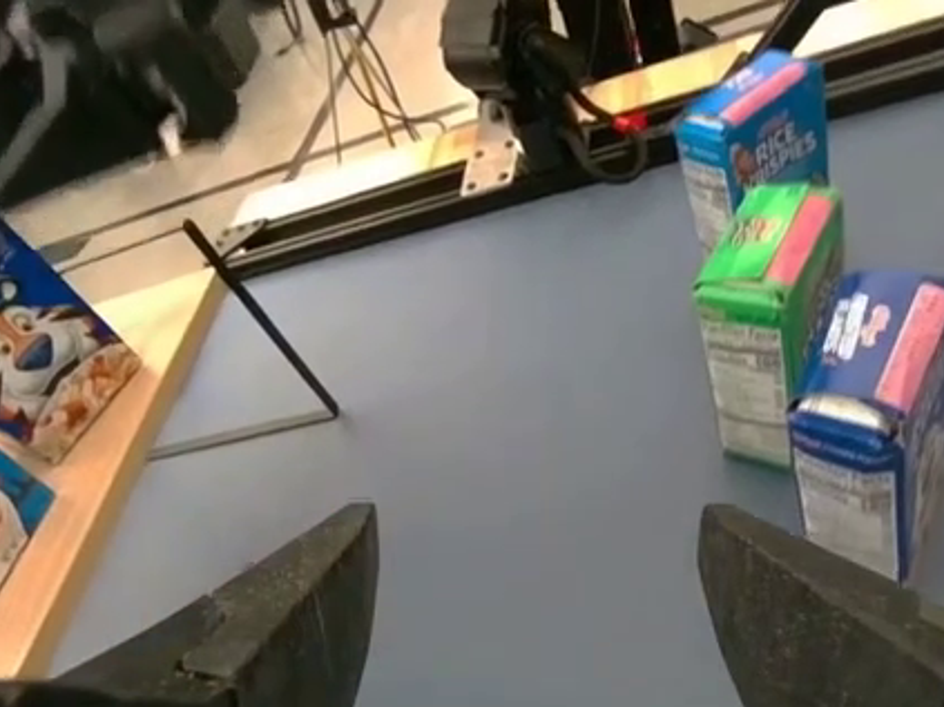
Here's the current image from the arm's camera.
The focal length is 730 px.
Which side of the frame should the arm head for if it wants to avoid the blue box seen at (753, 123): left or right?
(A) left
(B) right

A

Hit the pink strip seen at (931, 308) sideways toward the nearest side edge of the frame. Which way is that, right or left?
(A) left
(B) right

B

